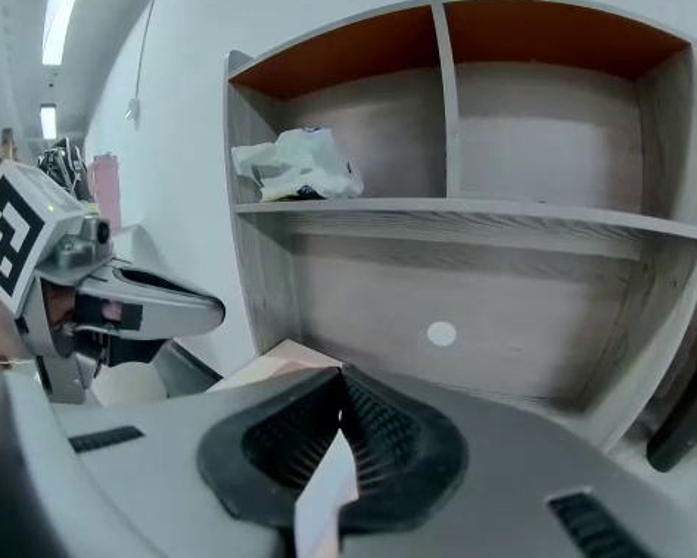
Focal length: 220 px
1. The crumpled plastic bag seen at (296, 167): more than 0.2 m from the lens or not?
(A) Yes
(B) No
A
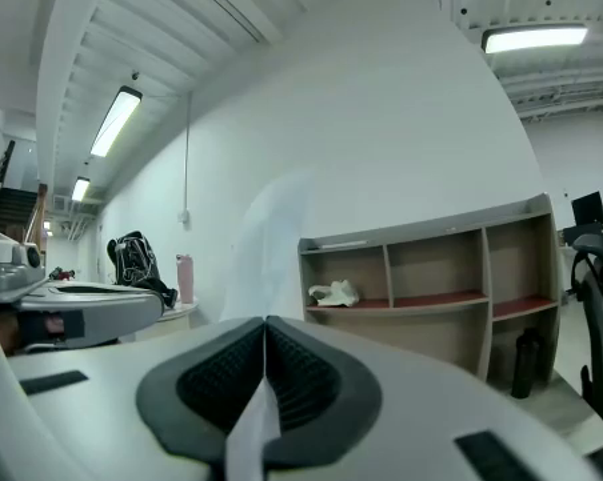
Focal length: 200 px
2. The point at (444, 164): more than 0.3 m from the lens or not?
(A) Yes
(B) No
A
